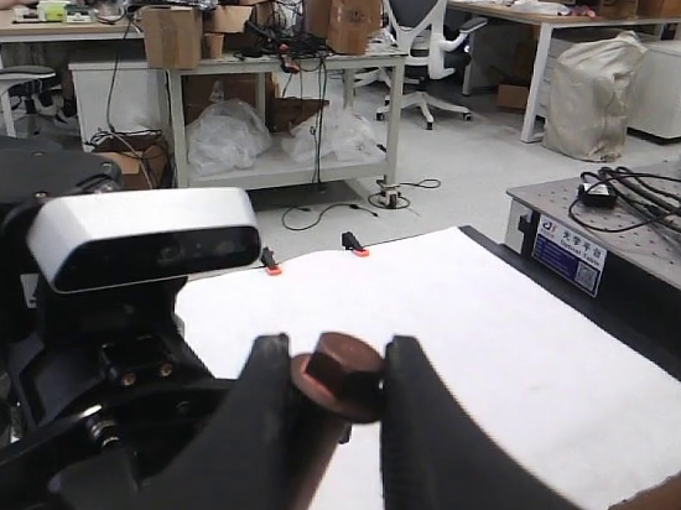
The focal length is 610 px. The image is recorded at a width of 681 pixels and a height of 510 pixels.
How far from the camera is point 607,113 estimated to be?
3.529 m

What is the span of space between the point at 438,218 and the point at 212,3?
139.4 centimetres

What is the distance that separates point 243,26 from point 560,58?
2.083 meters

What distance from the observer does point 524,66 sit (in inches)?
186.97

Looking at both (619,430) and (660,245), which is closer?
(619,430)

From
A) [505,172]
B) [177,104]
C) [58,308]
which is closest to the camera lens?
[58,308]

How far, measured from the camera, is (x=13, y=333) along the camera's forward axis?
22.8 centimetres

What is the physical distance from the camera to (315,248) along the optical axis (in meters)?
2.574

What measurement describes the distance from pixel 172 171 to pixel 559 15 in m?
2.672

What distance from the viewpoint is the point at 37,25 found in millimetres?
2653

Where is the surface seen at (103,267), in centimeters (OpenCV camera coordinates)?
(-6.9, 0.4, 17.7)

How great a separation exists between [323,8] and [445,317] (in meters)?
2.325

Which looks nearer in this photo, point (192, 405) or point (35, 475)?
point (35, 475)

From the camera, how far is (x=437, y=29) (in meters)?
4.011

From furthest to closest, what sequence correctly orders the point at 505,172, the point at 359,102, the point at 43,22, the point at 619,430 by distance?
the point at 359,102
the point at 505,172
the point at 43,22
the point at 619,430

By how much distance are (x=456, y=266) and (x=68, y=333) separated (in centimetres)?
66.8

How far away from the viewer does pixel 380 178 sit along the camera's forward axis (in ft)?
10.537

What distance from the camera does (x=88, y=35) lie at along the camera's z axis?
8.782 ft

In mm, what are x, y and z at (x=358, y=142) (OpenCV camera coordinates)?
(89, -555, 2959)

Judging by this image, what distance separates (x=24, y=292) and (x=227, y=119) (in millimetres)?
2767

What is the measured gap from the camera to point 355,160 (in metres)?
2.981

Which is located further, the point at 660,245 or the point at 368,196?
the point at 368,196

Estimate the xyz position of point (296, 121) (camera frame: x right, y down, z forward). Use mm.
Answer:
(-232, -701, 3139)
